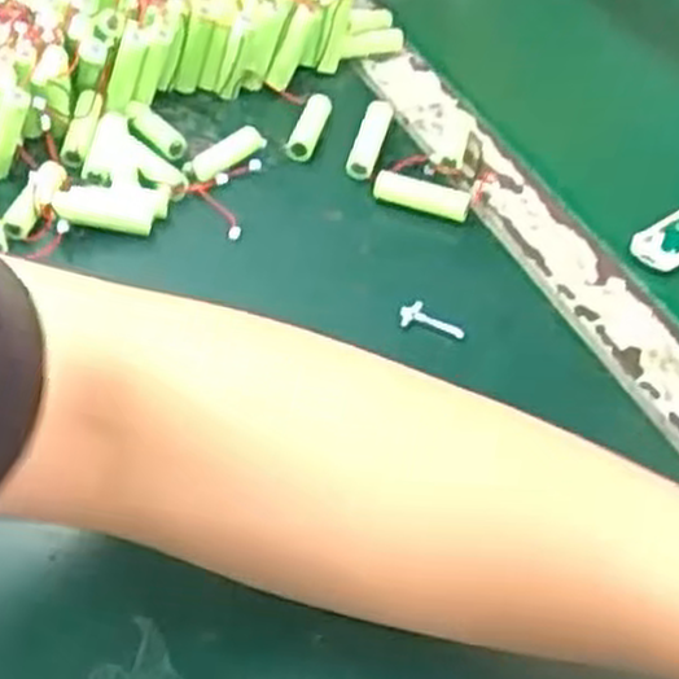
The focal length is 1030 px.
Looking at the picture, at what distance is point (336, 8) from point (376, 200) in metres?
0.14

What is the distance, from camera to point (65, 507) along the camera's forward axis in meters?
0.31

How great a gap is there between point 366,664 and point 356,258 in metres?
0.25

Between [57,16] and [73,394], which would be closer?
[73,394]

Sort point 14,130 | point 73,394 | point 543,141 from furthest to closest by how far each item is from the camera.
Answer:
1. point 543,141
2. point 14,130
3. point 73,394

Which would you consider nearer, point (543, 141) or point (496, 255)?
point (496, 255)

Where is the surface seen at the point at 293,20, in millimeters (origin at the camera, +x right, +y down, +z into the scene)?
(-28, -186, 615)

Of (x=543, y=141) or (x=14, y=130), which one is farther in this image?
(x=543, y=141)

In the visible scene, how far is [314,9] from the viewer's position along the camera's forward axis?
613mm

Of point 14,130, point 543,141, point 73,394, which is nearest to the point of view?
point 73,394

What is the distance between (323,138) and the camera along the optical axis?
584 mm

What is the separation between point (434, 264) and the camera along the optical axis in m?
0.54

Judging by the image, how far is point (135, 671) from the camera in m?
0.34

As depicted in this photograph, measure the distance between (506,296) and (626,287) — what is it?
58 millimetres

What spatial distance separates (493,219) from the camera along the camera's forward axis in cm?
55.4

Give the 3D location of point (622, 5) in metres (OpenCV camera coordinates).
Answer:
(0.205, -0.242, 0.793)

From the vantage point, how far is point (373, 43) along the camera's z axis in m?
0.67

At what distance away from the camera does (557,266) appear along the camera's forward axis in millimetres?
539

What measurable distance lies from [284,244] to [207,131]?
98mm

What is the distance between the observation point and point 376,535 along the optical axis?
0.30 metres

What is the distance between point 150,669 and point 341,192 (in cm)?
29.7

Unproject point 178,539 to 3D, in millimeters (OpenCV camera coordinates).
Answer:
(-51, 63, 318)

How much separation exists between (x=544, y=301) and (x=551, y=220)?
0.215 ft
